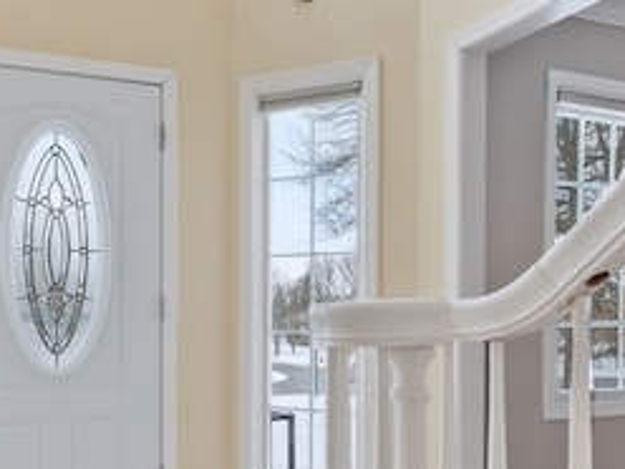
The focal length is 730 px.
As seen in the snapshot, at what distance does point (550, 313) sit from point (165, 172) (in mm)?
2496

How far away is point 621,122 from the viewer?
375 centimetres

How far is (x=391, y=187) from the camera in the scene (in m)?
3.03

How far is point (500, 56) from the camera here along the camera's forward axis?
3278mm

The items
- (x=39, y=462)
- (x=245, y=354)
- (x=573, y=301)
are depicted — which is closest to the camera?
(x=573, y=301)

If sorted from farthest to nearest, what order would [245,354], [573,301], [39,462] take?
[245,354], [39,462], [573,301]

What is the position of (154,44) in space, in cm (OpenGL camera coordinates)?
(-71, 82, -321)

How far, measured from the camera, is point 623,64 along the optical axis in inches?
145

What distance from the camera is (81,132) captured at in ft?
9.82

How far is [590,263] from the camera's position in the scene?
0.83m

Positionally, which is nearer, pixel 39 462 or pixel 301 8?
pixel 39 462

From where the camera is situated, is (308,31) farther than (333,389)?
Yes

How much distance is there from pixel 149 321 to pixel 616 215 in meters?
2.50

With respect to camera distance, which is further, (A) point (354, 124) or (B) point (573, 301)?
(A) point (354, 124)

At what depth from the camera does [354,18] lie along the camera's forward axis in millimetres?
3157

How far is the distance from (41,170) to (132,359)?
2.88 feet

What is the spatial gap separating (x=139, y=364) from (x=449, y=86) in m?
1.62

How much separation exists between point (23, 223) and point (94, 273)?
1.17 feet

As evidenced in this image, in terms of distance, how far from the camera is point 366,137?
10.1 ft

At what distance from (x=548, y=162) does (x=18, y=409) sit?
243 cm

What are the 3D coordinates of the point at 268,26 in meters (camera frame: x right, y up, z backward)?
(-0.22, 0.90, -3.33)

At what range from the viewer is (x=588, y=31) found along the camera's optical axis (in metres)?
3.56

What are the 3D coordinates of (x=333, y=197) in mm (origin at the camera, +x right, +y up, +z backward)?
(63, 144, -3215)
